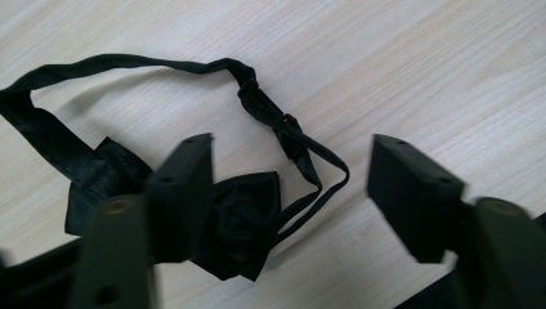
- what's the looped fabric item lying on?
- a pale wood-grain surface
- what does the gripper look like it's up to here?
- It seems to be reaching for, or handling, a black bow tie with its jaws open.
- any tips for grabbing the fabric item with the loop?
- Pinch it gently by the wider folded part and keep the loose loop from snagging on the fingers.
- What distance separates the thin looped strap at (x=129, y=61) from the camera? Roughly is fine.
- approx. 0.13 m
